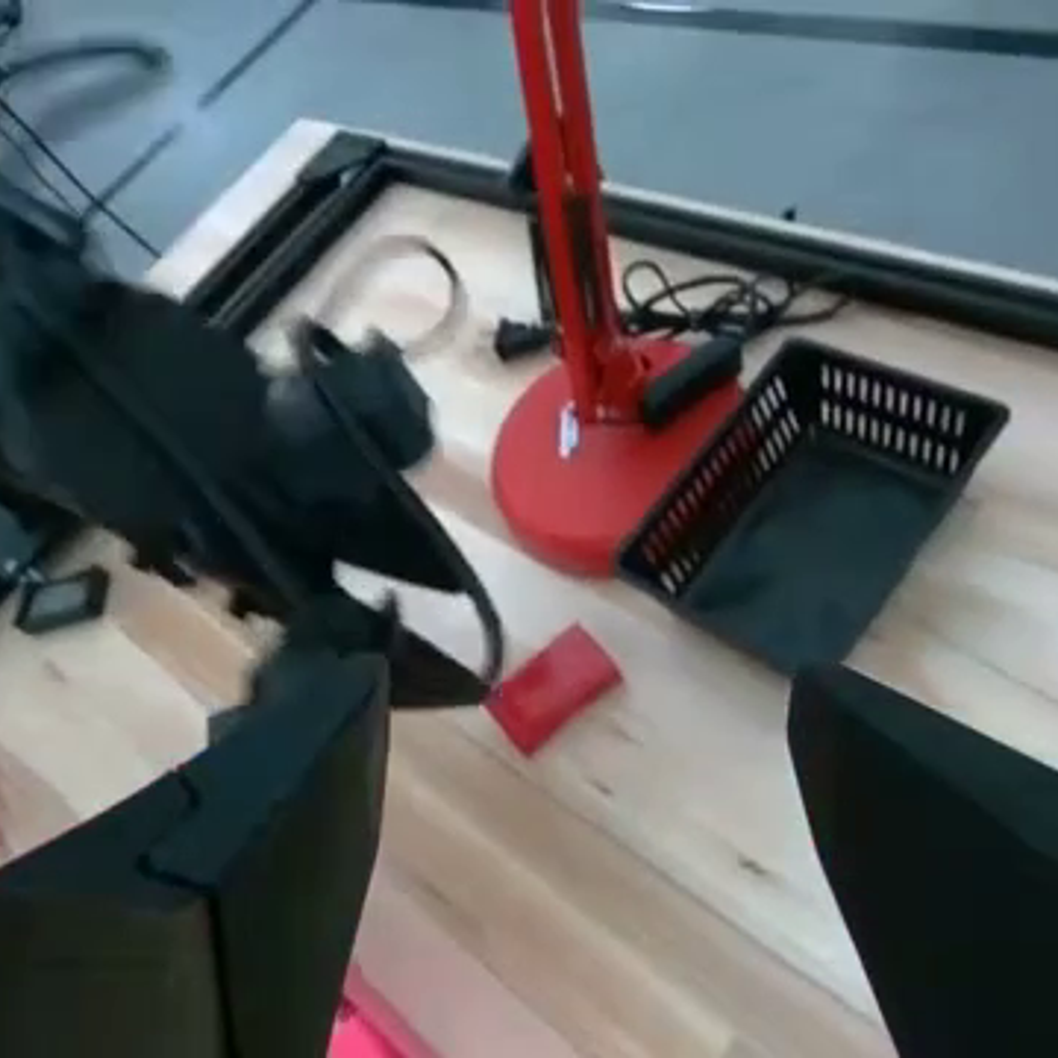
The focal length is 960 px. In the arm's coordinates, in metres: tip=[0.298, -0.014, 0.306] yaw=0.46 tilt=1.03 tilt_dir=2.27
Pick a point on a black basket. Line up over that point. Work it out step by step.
Black basket: pixel (774, 545)
Where the gripper would land: (858, 1056)
Error right in the image: about 0.007 m, after correcting for the viewing angle (in raw pixels, the point is left of the landing spot)
Error up in the image: about 0.225 m
Image right, in the arm's axes = (cos(yaw), sin(yaw)) = (cos(0.46), sin(0.46)) = (0.896, 0.444)
Image up, in the arm's axes = (-sin(yaw), cos(yaw)) = (-0.444, 0.896)
Move = error right * image right + error up * image up = 0.007 * (0.896, 0.444) + 0.225 * (-0.444, 0.896) = (-0.094, 0.205) m
New position = tip + move = (0.298, -0.014) + (-0.094, 0.205) = (0.204, 0.191) m
Distance to move = sqrt((-0.094)^2 + 0.205^2) = 0.226 m
Lined up already (within 0.02 m)? 0.226 >= 0.02, so no
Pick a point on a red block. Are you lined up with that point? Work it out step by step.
Red block: pixel (571, 674)
Where the gripper would land: (858, 1056)
Error right in the image: about -0.098 m
Error up in the image: about 0.167 m
Image right, in the arm's axes = (cos(yaw), sin(yaw)) = (cos(0.46), sin(0.46)) = (0.896, 0.444)
Image up, in the arm's axes = (-sin(yaw), cos(yaw)) = (-0.444, 0.896)
Move = error right * image right + error up * image up = -0.098 * (0.896, 0.444) + 0.167 * (-0.444, 0.896) = (-0.162, 0.106) m
New position = tip + move = (0.298, -0.014) + (-0.162, 0.106) = (0.136, 0.092) m
Distance to move = sqrt((-0.162)^2 + 0.106^2) = 0.194 m
Lined up (within 0.02 m)? 0.194 >= 0.02, so no
